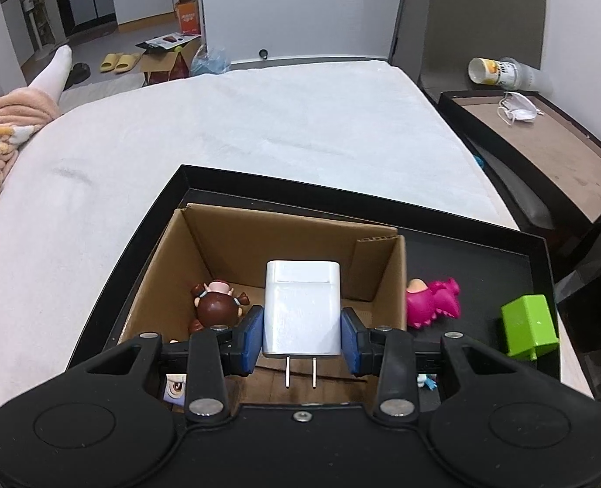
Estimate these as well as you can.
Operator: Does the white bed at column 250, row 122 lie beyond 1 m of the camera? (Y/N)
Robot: N
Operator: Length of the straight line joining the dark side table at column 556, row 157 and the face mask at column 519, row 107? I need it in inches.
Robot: Around 5.8 in.
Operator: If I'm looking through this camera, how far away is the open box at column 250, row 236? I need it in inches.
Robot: It's roughly 8.9 in from the lens.
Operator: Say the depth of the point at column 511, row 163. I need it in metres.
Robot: Its depth is about 0.417 m.
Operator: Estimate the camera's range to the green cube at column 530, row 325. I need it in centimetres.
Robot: 21.7 cm.
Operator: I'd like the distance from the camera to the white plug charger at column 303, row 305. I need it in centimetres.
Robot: 12.8 cm from the camera.
